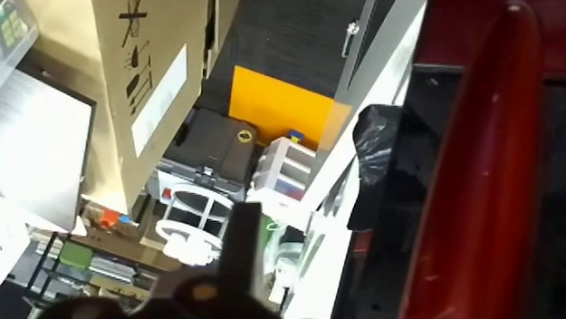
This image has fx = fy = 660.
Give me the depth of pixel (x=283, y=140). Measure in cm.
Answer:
279.3 centimeters, roughly.
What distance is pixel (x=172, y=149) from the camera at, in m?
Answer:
It's 2.858 meters away.
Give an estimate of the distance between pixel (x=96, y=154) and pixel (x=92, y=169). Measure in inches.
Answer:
approx 3.2 inches
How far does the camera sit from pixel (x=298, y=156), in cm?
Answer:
Roughly 277.9 centimeters.
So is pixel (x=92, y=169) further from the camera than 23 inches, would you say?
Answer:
Yes
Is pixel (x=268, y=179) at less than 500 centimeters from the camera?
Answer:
Yes
